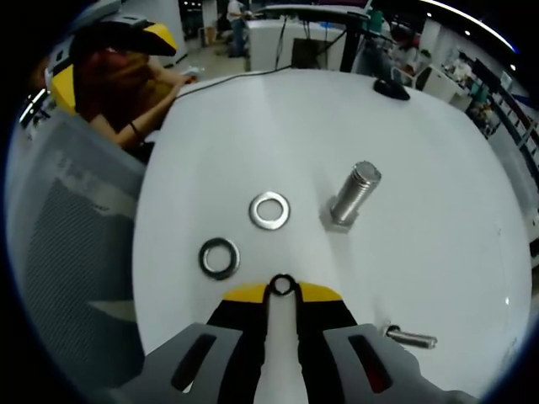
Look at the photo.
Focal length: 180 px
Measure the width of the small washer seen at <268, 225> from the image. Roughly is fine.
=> 0.04 m
